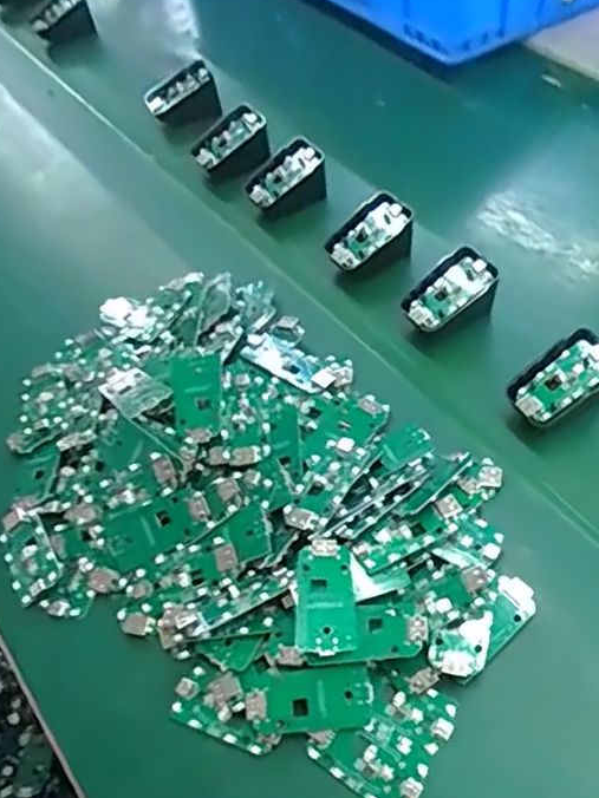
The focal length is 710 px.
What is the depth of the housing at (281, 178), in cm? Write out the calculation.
Edge pixels: (258, 211), (323, 154)
Physical size ≈ 7.4 cm
Size in pixels = √((323 - 258)² + (211 - 154)²) = 86 px
Distance = focal length · physical size / size in pixels = 710 · 7.4 / 86 = 61.1 cm
